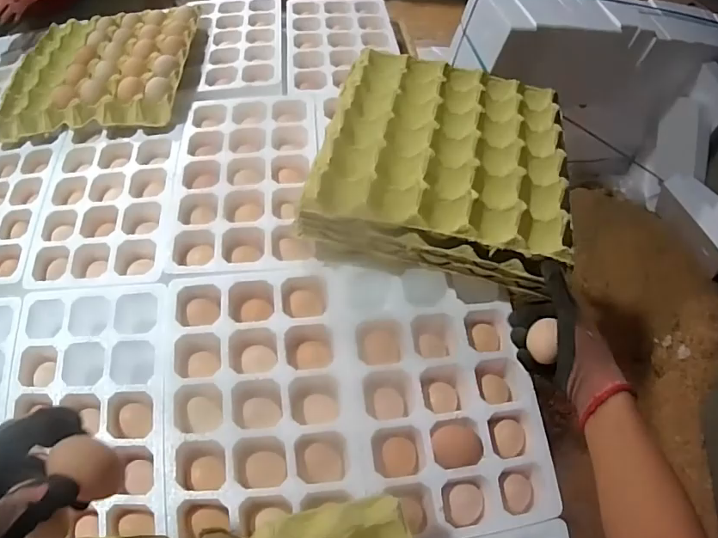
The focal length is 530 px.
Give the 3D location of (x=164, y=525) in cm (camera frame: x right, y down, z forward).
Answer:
(-17.2, 22.6, 40.4)

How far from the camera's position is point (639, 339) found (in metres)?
1.249

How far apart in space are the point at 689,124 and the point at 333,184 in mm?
1418

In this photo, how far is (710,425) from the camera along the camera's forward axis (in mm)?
1117

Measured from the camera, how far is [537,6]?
1030 millimetres

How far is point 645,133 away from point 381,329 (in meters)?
1.486

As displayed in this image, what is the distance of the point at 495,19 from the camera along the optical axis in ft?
3.355

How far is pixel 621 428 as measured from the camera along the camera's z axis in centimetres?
36.7

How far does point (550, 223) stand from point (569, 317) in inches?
4.35

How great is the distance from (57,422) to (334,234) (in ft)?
1.117

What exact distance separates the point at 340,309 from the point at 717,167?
1.463 m

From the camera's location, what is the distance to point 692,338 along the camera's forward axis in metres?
1.254

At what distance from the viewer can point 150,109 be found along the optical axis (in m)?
0.659

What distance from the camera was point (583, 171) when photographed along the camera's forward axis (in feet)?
5.388

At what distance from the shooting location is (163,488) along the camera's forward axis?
16.63 inches

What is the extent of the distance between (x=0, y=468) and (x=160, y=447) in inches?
8.32

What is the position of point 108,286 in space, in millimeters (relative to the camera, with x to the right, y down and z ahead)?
(-277, 20, 538)

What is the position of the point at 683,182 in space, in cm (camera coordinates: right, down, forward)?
(95.0, -25.5, 132.4)
